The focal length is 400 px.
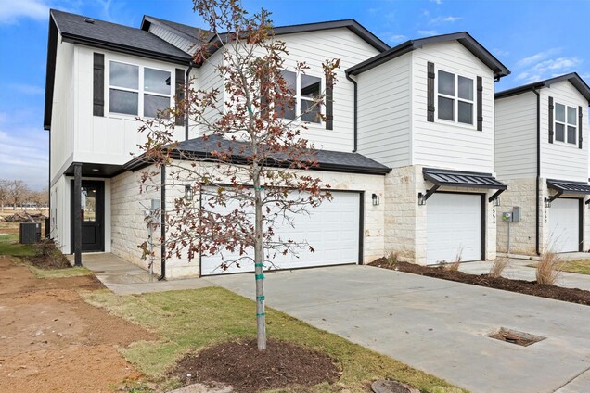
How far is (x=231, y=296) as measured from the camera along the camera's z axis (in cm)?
698

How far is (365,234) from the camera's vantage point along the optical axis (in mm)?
11264

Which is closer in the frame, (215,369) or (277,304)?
(215,369)

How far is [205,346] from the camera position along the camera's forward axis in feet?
14.0

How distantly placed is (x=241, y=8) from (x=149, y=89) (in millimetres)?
8284

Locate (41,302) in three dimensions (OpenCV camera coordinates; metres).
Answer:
(-4.14, 1.74, 6.47)

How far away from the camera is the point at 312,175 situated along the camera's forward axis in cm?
1040

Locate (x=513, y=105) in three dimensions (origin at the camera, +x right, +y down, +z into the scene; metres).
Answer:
(8.17, -3.42, 14.84)

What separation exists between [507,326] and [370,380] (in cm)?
287

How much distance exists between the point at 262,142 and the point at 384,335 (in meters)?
2.78

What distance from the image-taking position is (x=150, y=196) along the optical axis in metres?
9.39

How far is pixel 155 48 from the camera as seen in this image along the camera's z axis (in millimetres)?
11372

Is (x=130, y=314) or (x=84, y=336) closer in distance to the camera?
(x=84, y=336)

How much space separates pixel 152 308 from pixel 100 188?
375 inches

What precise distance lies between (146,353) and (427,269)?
7.74 metres

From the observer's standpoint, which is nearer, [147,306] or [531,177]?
[147,306]

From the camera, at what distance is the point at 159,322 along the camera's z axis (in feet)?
17.4

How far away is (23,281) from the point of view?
8.37 metres

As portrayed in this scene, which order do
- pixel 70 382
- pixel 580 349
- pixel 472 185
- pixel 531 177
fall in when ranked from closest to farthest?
pixel 70 382
pixel 580 349
pixel 472 185
pixel 531 177

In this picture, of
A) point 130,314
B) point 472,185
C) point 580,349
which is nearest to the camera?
point 580,349

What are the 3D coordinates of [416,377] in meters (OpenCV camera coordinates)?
(1.10, 1.64, 3.57)

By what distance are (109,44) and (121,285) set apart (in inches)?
255

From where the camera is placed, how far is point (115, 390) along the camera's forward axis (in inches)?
129
